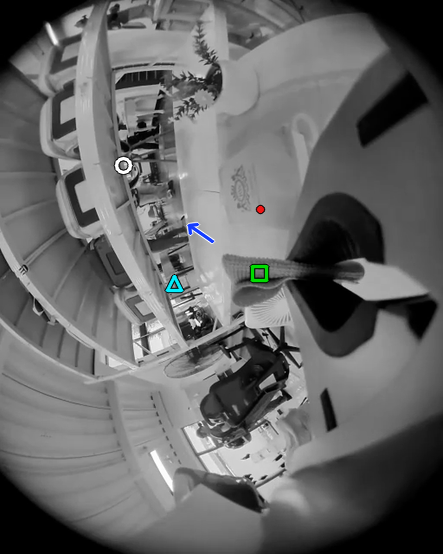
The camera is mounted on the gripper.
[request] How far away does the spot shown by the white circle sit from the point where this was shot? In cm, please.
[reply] 55.9
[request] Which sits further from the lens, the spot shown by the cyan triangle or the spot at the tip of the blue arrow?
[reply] spot shown by the cyan triangle
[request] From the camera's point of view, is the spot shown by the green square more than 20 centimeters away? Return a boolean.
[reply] false
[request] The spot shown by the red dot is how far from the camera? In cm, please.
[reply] 22.8
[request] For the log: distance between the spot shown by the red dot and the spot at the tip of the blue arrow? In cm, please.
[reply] 80.3
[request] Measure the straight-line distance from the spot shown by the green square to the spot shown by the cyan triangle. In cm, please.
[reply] 227.9
